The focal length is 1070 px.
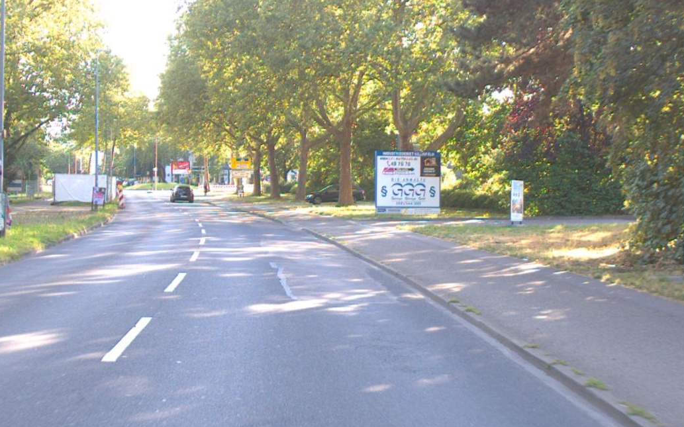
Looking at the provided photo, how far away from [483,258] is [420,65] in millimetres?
22807

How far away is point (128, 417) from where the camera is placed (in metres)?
7.02

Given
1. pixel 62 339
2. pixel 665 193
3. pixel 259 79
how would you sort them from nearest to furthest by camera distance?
1. pixel 62 339
2. pixel 665 193
3. pixel 259 79

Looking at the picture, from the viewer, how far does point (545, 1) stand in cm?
2476

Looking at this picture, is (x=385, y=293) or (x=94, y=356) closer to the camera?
(x=94, y=356)

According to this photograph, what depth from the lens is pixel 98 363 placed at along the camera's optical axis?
8997 millimetres

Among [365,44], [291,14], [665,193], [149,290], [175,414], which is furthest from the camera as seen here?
[291,14]

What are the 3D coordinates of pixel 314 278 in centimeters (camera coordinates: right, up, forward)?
(-45, -103, 1783)

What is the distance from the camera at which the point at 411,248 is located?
90.0 ft

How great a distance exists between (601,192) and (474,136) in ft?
62.4

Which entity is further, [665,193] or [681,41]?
[665,193]

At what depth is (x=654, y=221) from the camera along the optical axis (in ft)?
68.7

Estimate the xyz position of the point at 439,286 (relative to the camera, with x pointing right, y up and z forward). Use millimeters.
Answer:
(1519, -1083, 16638)

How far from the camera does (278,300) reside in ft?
47.2

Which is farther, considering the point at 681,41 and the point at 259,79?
the point at 259,79

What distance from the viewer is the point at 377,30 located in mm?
44025

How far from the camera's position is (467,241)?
2821cm

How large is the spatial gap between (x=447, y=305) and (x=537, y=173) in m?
30.4

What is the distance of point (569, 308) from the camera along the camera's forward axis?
13523 millimetres

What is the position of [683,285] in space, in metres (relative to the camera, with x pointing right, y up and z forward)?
(4.92, -0.99, 15.54)

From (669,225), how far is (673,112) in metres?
2.04

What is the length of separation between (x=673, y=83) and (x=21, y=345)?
12.0m

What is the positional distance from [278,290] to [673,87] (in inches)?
300
